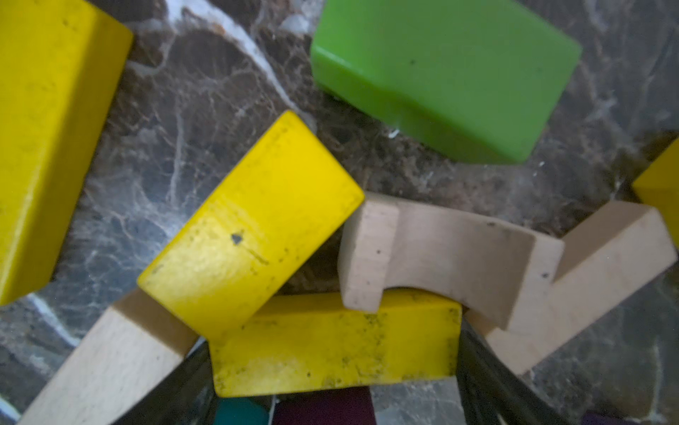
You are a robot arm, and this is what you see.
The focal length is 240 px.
In the actual world, the bare wooden arch at (x=441, y=258) is how far from the yellow block at (x=334, y=346) (mm)?
About 47 mm.
what is distance of the bare wooden arch at (x=441, y=258) to the camera
In mm, please.
About 85 mm.
Tell me which of the spot at (x=163, y=72) and the spot at (x=398, y=402) is more distant from the lens.
The spot at (x=398, y=402).
depth of the yellow block at (x=334, y=346)
In mm, please.
About 82 mm.
